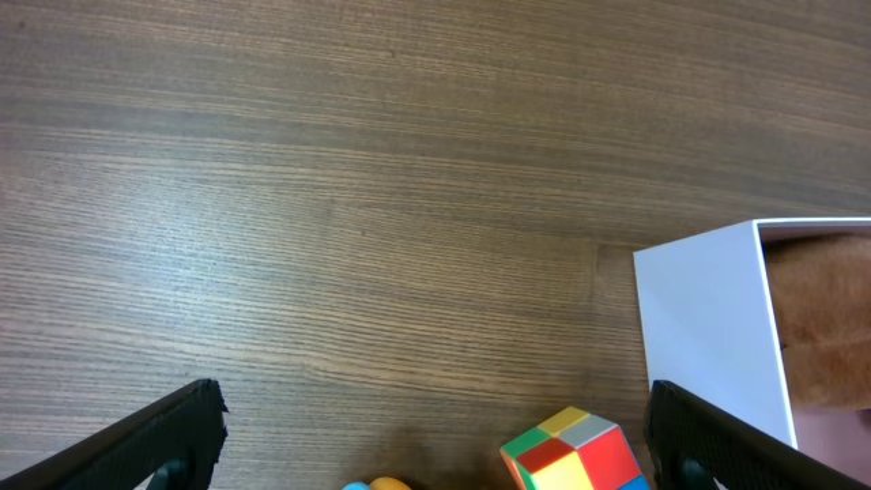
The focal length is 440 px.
**Which ways, and how much each, should the gripper shift so its fingertips land on the cube near [579, 456]?**
Right: 6.6cm, down: 10.4cm, forward: 6.8cm.

